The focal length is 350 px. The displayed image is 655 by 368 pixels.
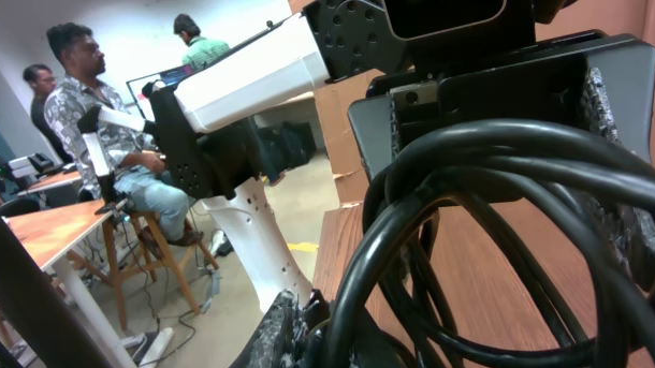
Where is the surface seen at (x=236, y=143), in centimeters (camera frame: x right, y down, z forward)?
(-10.5, -4.7, 40.4)

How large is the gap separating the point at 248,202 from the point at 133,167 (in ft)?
5.605

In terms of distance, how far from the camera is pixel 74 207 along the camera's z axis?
168.5 centimetres

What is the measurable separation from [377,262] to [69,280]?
5.858ft

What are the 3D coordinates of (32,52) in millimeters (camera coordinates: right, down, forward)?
(-3161, -1417, 3716)

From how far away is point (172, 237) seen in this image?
1.990m

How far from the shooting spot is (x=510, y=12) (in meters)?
0.136

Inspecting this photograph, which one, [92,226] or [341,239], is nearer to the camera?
[341,239]

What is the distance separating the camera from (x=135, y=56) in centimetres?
373.6

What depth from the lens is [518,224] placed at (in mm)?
796

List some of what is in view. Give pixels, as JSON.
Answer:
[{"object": "cord", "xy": [460, 175]}]

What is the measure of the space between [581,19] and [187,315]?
2235 millimetres

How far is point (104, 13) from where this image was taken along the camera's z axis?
3.586 metres

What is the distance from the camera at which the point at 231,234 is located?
0.428 meters

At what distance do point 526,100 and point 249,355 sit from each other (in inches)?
5.48

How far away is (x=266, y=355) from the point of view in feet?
0.200

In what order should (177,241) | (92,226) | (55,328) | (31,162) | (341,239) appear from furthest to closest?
(31,162) > (177,241) > (92,226) > (341,239) > (55,328)

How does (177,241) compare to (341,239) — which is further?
(177,241)
